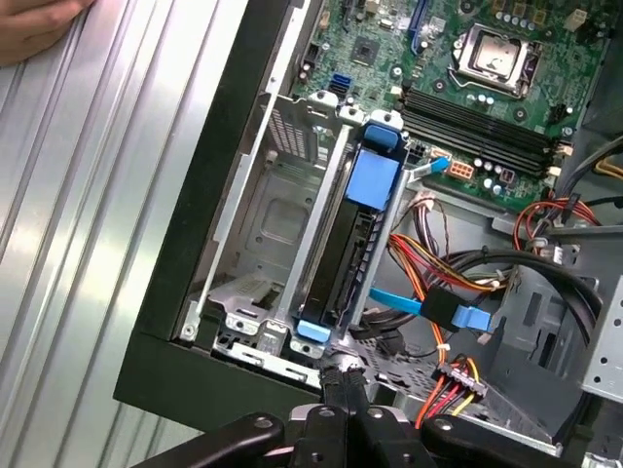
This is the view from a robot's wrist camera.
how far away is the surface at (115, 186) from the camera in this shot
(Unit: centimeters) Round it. about 36 cm
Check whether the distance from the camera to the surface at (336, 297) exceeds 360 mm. no
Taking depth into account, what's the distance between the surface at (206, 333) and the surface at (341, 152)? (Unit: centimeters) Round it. about 11 cm
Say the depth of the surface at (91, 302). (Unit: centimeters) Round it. about 36 cm
